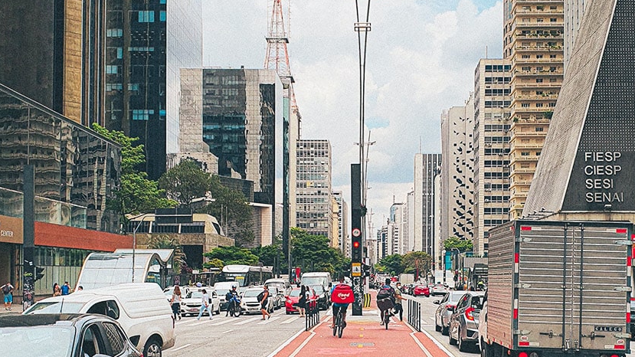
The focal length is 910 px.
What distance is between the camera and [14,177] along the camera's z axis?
62.6 m

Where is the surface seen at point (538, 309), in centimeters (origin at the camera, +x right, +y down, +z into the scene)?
(382, 227, 1565)

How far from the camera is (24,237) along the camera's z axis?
4393 centimetres

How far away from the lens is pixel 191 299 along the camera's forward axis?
51.9 meters

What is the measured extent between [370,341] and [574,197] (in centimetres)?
5178

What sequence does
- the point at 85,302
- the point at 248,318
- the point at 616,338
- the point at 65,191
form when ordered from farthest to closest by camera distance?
the point at 65,191
the point at 248,318
the point at 85,302
the point at 616,338

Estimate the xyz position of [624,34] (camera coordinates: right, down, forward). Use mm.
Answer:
(25870, -12095, 75975)

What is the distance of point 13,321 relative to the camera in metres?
10.1

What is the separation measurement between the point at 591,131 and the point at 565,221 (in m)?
63.6

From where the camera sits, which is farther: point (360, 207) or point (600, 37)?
point (600, 37)

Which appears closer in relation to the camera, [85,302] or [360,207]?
[85,302]

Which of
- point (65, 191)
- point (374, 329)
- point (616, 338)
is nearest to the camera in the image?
point (616, 338)

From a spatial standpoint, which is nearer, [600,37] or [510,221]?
[510,221]

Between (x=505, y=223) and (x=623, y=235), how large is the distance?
2226 millimetres

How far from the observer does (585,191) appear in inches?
3002

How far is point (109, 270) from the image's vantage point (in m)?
38.6

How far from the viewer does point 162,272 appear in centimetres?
4806

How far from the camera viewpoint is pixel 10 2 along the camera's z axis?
7945 centimetres

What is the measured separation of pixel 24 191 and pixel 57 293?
11110 millimetres

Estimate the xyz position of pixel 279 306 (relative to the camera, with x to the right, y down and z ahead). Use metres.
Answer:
(-2.55, 8.58, 61.04)

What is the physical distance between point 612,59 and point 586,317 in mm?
65390

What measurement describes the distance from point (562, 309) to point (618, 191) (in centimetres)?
6391

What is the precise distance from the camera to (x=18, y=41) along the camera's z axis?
7980 centimetres
